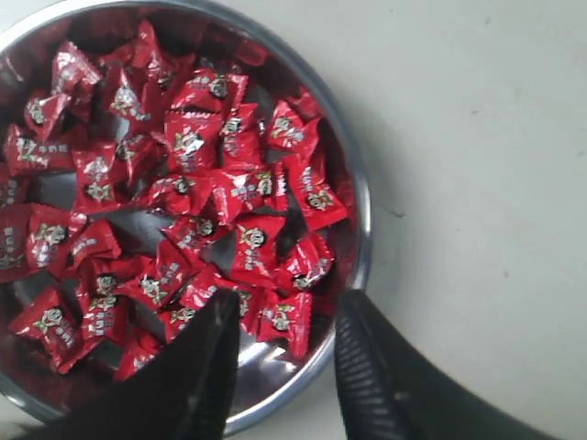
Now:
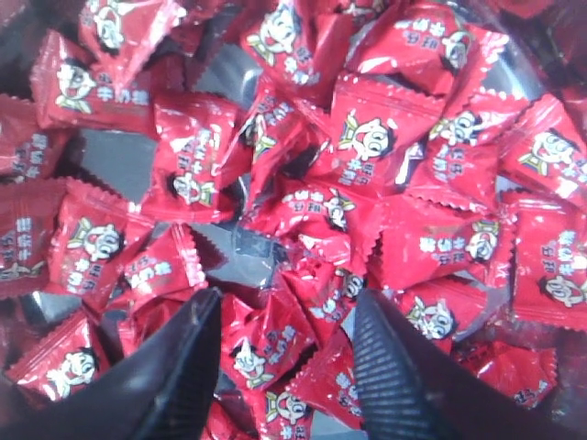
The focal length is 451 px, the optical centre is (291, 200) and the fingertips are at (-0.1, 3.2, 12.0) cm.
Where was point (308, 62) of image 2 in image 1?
[141, 108]
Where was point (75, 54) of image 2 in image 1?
[24, 132]
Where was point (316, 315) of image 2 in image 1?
[182, 247]
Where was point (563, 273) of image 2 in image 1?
[309, 190]
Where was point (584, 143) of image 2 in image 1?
[300, 120]
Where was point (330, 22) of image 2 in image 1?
[145, 86]
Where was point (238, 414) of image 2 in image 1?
[157, 333]
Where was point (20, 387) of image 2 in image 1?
[17, 336]
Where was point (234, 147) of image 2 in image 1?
[113, 160]
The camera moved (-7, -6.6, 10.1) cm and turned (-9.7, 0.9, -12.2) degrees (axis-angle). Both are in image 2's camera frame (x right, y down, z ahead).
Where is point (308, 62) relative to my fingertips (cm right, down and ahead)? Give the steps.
Same point in image 1: (141, 108)
Lens distortion: small
Without the rotation = (141, 108) rotated by (9.7, -0.9, 12.2) degrees = (157, -8)
Disparity in x = 157 - 308 = -151 px
Pixels from centre = 157 - 291 = -134 px
Depth = (focal length * move right - pixels from centre * move ahead) / disparity = (451 * (-7) - (-134) * 10.1) / (-151) = (-3157 - (-1353.4)) / (-151) = -1803.6 / (-151) = 11.9 cm
Right of the camera = (x - centre x) * depth / focal length = (308 - 291) * 11.9 / 451 = 0.4 cm
Down from the camera = (y - centre y) * depth / focal length = (62 - 200) * 11.9 / 451 = -3.6 cm
Offset = (right, down, depth) - fingertips = (0.4, -3.6, 11.9) - (-0.1, 3.2, 12.0) = (0.5, -6.8, -0.1) cm
Would the fingertips close on that exact spot? no
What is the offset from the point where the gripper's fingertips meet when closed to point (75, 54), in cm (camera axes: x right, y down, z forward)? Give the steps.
Same point in image 1: (24, 132)
Lens distortion: small
Without the rotation = (24, 132) rotated by (9.7, -0.9, 12.2) degrees = (30, -10)
Disparity in y = -10 - 54 = -64 px
Pixels from centre = -10 - 200 = -210 px
Depth = (focal length * move down - pixels from centre * move ahead) / disparity = (451 * (-6.6) - (-210) * 10.1) / (-64) = (-2976.6 - (-2121)) / (-64) = -855.6 / (-64) = 13.4 cm
Right of the camera = (x - centre x) * depth / focal length = (75 - 291) * 13.4 / 451 = -6.4 cm
Down from the camera = (y - centre y) * depth / focal length = (54 - 200) * 13.4 / 451 = -4.3 cm
Offset = (right, down, depth) - fingertips = (-6.4, -4.3, 13.4) - (-0.1, 3.2, 12.0) = (-6.3, -7.5, 1.4) cm
Would the fingertips close on that exact spot? no
